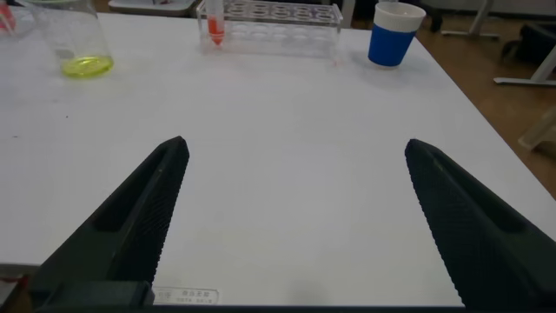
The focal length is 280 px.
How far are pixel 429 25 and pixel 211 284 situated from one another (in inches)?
134.37

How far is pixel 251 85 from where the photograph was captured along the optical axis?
17.10 inches

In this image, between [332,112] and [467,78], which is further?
[467,78]

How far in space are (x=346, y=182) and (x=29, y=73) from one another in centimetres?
49.3

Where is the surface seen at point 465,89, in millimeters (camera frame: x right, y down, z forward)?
(1310, -480, 1930)

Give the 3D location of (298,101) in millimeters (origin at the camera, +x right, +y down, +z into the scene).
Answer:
(33, -84, 409)

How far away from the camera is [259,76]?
453 millimetres

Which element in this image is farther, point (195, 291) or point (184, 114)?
point (184, 114)

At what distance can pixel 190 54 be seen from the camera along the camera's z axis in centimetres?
50.0

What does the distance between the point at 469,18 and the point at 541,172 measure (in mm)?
2567

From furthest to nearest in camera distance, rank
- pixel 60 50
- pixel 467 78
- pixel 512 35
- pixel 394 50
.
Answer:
pixel 512 35
pixel 467 78
pixel 394 50
pixel 60 50

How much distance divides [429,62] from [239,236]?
1.630 ft

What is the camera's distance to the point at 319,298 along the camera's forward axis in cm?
21.5

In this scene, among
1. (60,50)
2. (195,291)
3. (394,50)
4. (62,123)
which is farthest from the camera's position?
(394,50)

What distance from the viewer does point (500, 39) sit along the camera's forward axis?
2685mm

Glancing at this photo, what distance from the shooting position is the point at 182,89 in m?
0.42

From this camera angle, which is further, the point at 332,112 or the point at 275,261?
the point at 332,112

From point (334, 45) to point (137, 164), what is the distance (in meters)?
0.38

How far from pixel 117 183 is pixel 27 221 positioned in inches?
3.03

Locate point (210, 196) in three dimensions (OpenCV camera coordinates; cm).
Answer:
(-6.4, 3.6, 27.8)

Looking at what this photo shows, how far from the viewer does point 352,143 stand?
13.73 inches

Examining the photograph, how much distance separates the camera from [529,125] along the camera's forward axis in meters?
1.66

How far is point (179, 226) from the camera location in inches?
9.92
